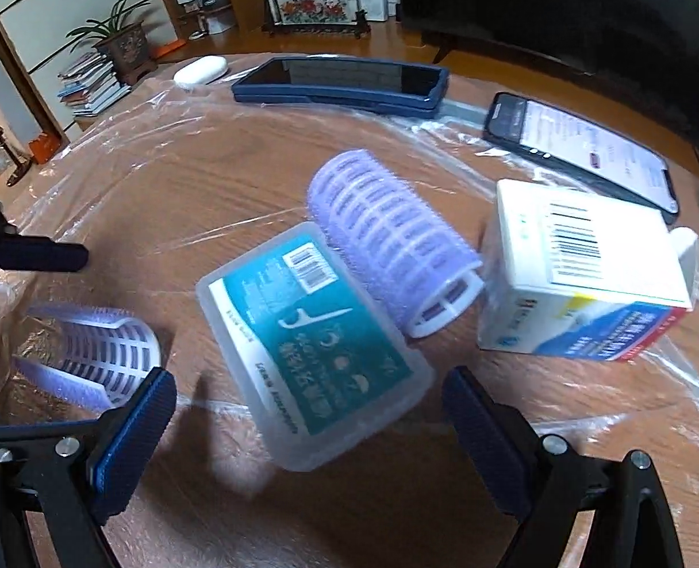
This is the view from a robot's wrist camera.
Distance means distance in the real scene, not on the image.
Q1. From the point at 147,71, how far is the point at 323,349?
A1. About 177.5 cm apart.

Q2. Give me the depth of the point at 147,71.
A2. It's about 123.7 cm away.

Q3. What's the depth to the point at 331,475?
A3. It's roughly 10.9 cm from the lens.

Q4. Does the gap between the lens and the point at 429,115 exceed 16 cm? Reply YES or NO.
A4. YES

